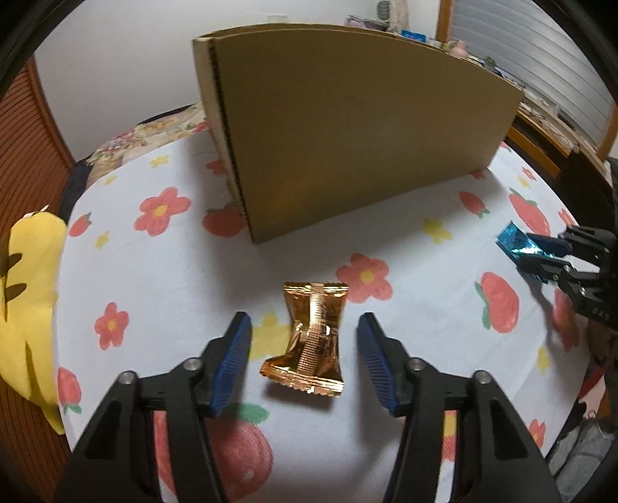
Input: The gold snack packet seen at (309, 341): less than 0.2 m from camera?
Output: Yes.
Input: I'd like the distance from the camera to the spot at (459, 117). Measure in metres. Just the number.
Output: 0.127
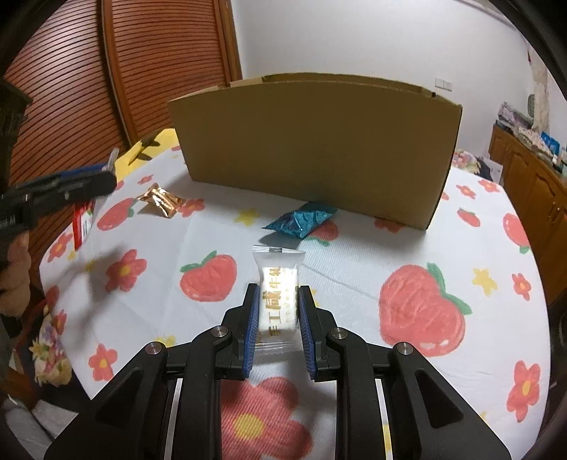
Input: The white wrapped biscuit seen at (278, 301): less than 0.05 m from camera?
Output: No.
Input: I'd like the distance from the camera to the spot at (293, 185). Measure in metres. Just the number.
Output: 0.219
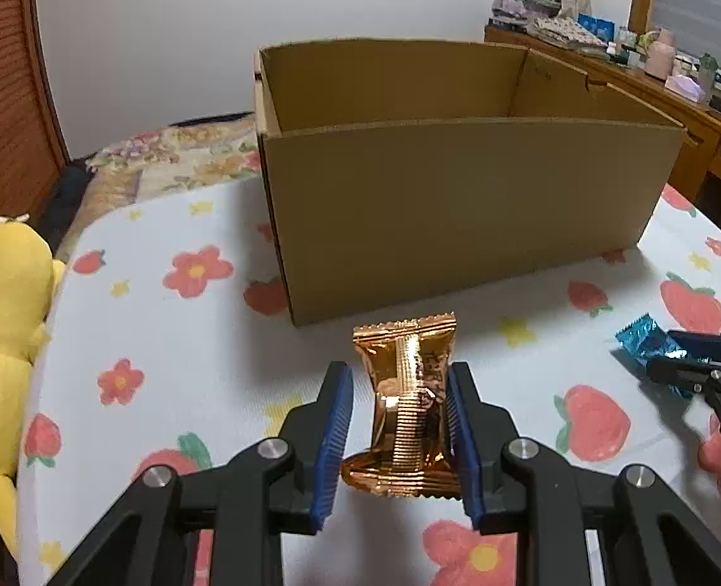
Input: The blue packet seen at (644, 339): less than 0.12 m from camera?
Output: No.
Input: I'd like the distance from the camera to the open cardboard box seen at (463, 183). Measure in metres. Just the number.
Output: 0.189
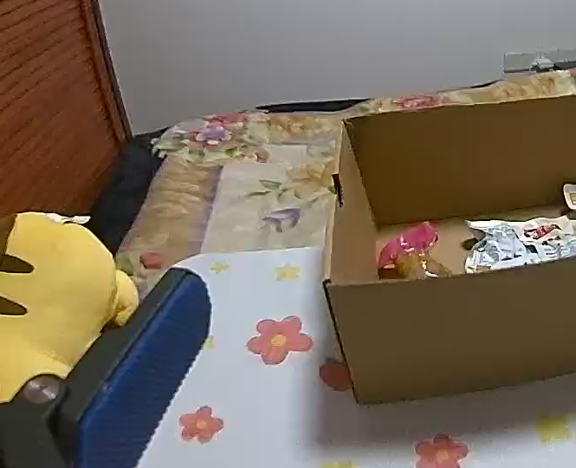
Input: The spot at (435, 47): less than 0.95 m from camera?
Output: No.
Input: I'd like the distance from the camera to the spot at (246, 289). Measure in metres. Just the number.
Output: 0.510
